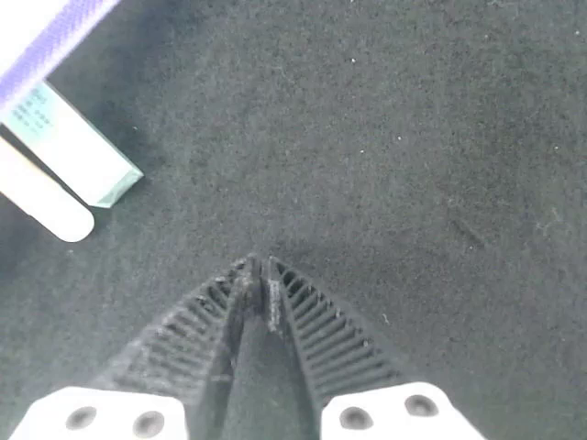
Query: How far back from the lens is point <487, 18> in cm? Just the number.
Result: 16.1
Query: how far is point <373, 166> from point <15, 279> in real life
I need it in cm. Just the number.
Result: 13.2
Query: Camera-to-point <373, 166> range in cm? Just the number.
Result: 15.5
